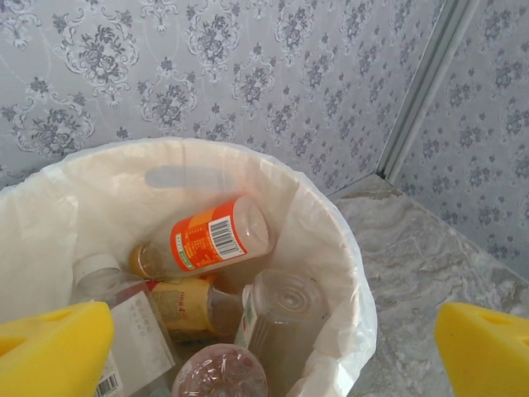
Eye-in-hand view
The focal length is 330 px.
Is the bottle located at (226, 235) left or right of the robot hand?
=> Left.
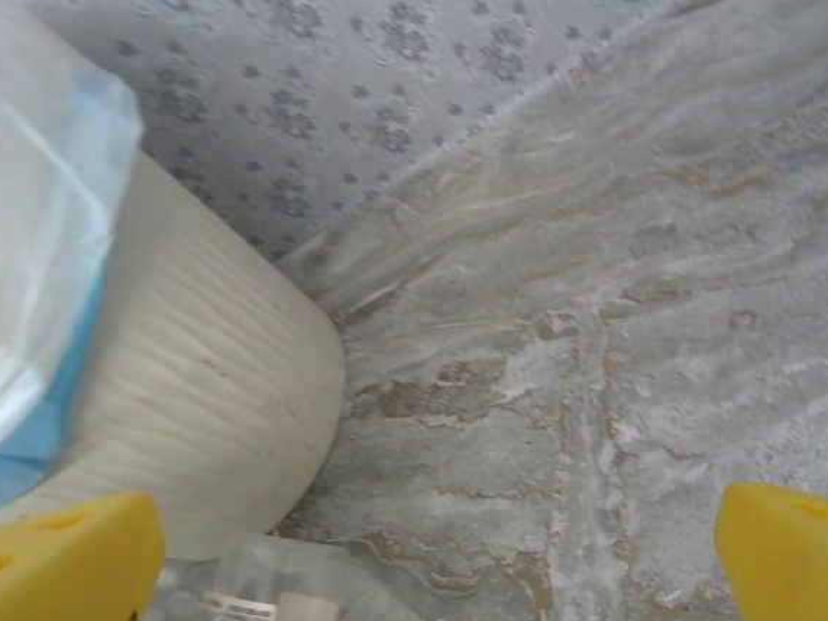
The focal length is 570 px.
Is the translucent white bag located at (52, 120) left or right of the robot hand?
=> Left.
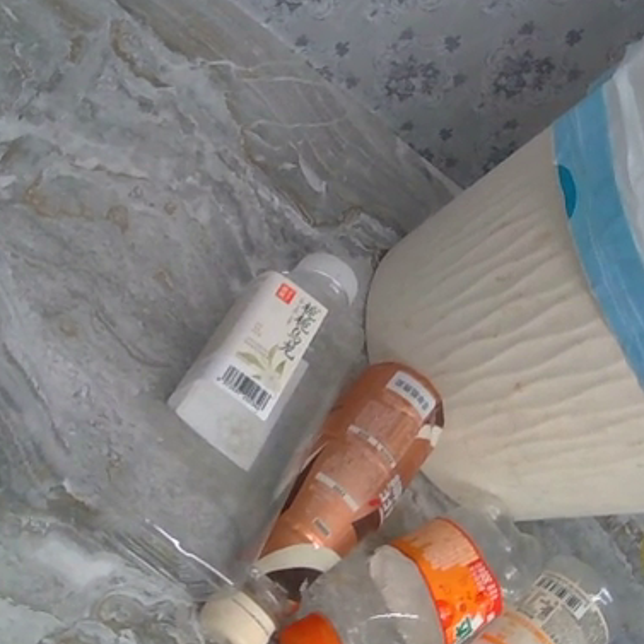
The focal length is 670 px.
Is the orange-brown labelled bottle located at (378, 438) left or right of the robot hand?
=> Right.
